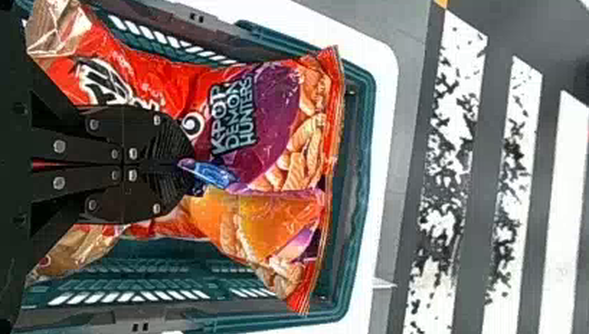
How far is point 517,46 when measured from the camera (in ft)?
6.937

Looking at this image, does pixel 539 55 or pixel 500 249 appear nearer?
pixel 500 249

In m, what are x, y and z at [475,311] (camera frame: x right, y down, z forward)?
(1.107, 0.885, 1.906)

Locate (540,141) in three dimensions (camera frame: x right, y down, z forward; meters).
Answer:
(1.809, -0.186, 2.284)

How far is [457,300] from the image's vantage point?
5.952ft

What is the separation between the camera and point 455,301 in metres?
1.809

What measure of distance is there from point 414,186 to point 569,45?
2.115 metres

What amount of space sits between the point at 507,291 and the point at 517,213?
52.6 centimetres

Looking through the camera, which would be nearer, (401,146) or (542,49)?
(401,146)

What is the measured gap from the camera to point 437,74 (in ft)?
5.570

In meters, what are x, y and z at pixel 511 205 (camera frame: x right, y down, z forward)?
(1.462, 0.257, 2.095)

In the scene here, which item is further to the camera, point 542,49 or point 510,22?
point 542,49

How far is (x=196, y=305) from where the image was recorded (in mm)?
217

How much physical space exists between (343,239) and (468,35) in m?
2.054

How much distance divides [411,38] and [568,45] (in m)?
1.924

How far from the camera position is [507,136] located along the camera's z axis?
2059 millimetres

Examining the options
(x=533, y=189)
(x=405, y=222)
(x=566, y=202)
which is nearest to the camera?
(x=405, y=222)

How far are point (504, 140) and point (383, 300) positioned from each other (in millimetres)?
1372

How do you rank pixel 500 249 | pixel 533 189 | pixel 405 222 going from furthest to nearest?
pixel 533 189
pixel 500 249
pixel 405 222

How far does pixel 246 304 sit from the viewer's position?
231mm

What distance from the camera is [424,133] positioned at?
65.06 inches

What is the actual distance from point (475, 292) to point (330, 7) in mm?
1830

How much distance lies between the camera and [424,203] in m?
1.659
